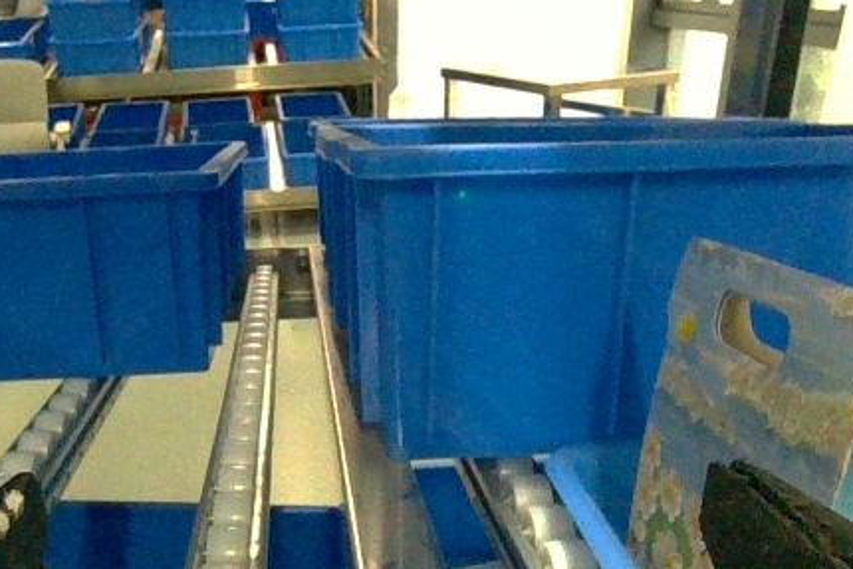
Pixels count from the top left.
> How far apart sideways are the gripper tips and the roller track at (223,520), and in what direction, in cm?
Best guess: 5.8 centimeters left.
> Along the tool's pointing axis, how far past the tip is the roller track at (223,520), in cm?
25.4 centimeters along the approach axis.
